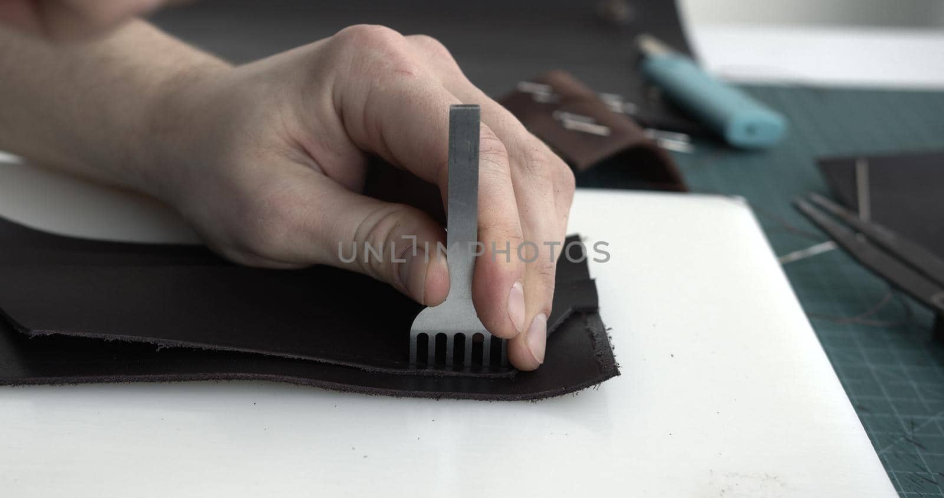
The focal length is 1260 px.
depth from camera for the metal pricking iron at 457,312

around 16.6 inches

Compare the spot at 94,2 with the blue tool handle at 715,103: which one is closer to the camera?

the spot at 94,2

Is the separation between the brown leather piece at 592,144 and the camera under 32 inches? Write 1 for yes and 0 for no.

1

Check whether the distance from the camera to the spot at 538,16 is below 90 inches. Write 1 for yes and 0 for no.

1

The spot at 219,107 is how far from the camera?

around 18.6 inches

